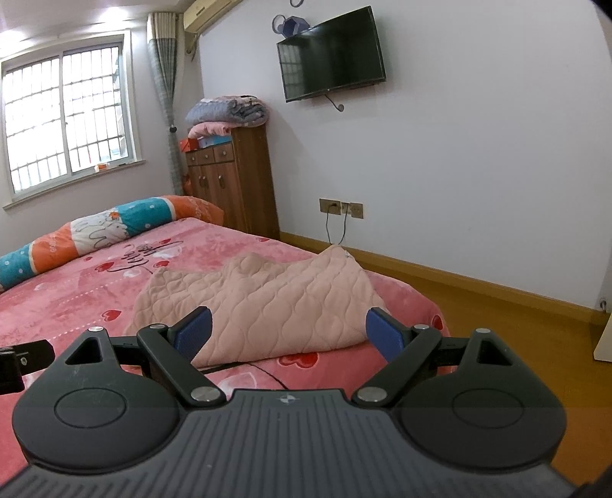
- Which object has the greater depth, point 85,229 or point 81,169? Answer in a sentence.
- Point 81,169 lies farther out.
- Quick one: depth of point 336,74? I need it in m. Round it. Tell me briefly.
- Close to 1.2 m.
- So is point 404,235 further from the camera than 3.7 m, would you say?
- No
